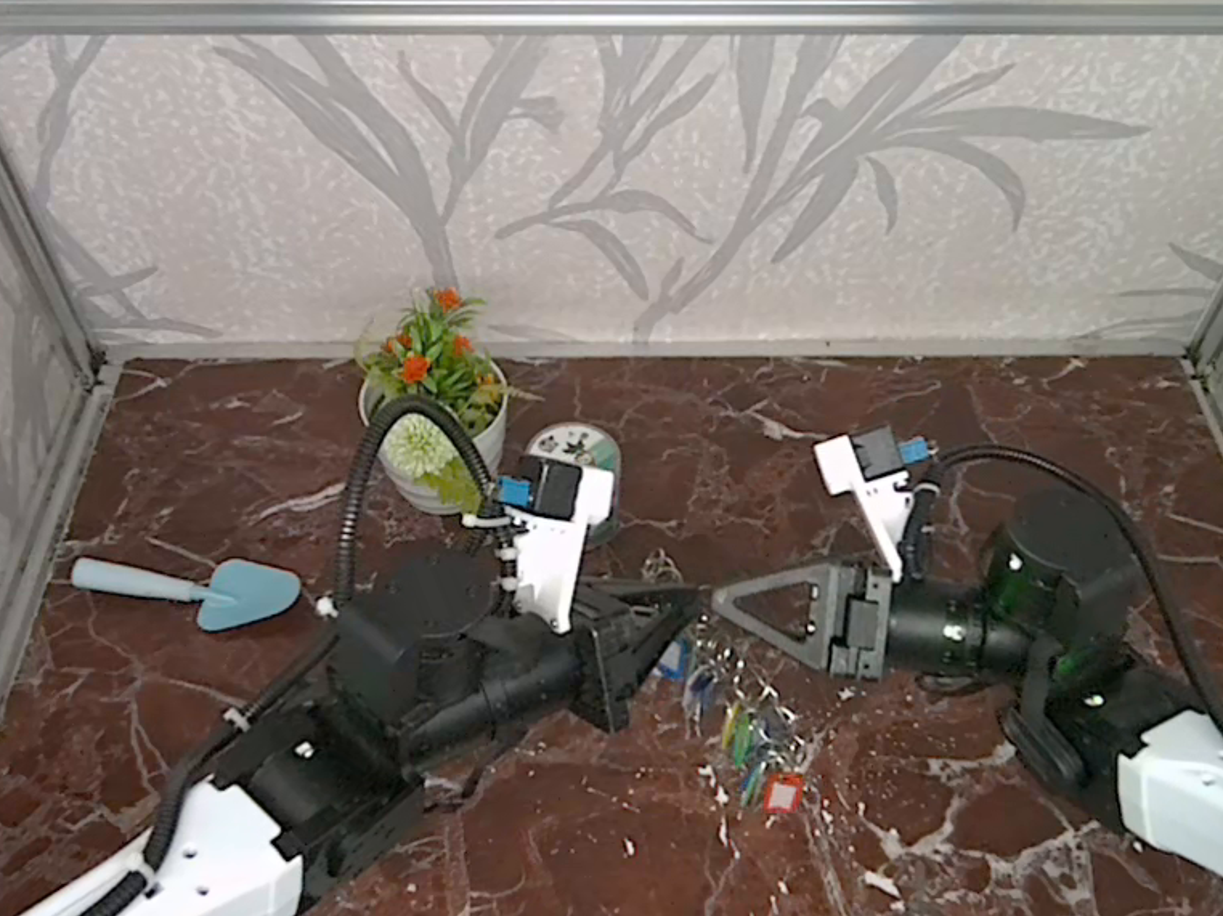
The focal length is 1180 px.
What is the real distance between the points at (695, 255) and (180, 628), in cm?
60.7
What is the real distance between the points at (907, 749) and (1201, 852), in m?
0.392
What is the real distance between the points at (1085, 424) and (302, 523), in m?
0.776
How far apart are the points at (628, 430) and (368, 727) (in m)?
0.633
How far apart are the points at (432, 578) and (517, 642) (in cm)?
5.2
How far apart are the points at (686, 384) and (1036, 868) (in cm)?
55.8
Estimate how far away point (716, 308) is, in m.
1.245
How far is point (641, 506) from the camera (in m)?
1.115
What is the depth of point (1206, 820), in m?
0.560
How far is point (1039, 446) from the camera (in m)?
1.168
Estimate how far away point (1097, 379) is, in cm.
123.0
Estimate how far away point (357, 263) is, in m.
1.204
